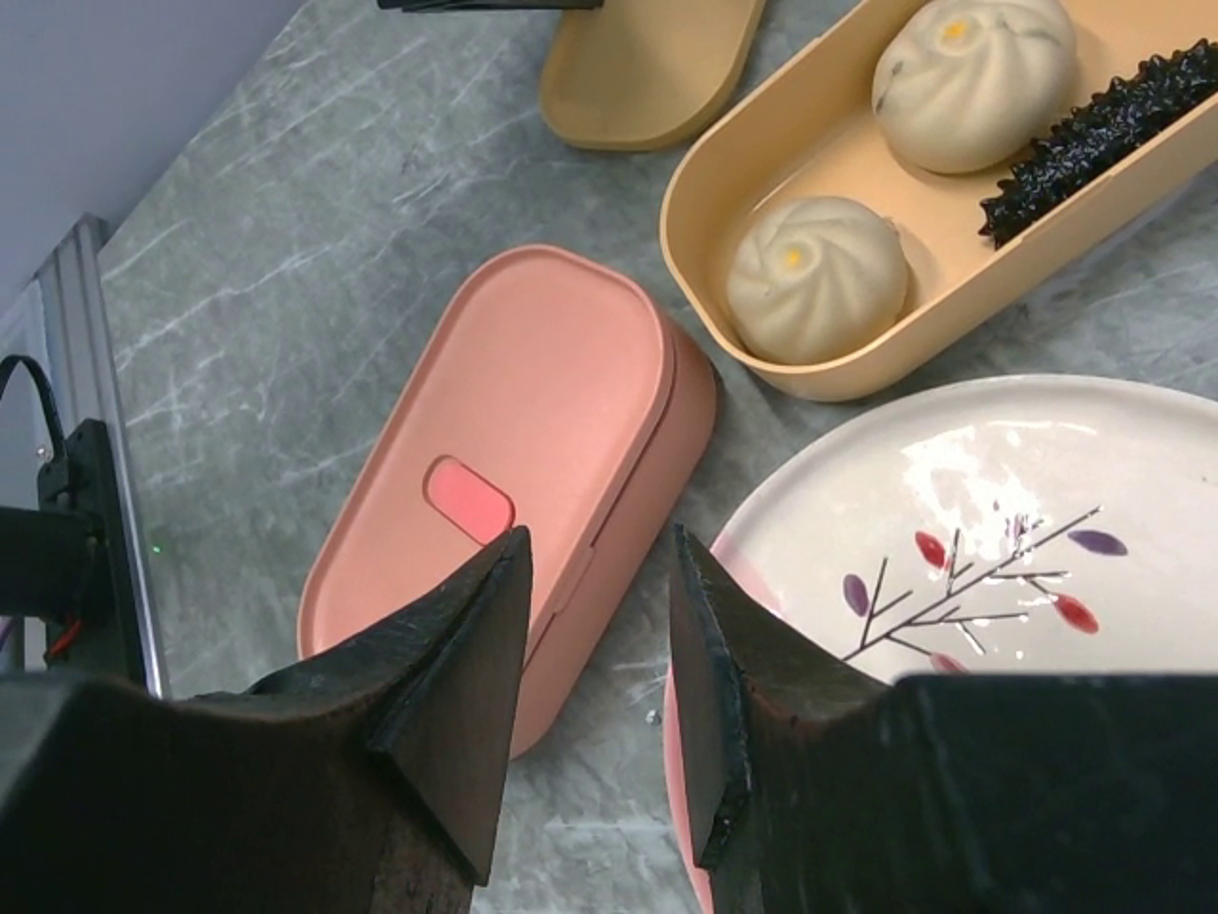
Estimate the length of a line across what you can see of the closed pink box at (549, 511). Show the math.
Actual size ≈ 11.2 cm
Edge pixels: (384, 426), (643, 560)
Apparent size = √((643 − 384)² + (560 − 426)²) = 292 px
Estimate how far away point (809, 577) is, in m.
0.241
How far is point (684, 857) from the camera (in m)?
0.230
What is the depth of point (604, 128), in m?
0.327
